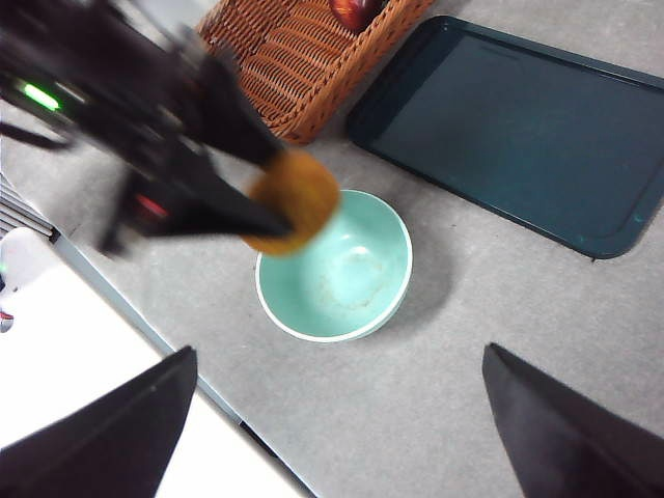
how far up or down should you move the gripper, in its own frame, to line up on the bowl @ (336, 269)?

8.9 centimetres down

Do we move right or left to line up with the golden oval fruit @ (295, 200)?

left

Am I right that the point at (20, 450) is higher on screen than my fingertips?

no

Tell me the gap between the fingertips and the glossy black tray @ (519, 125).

34.2 centimetres

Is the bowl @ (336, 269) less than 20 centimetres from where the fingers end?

no

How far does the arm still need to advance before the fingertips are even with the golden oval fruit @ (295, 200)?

14.8 centimetres

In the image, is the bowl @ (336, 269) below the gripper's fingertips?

no

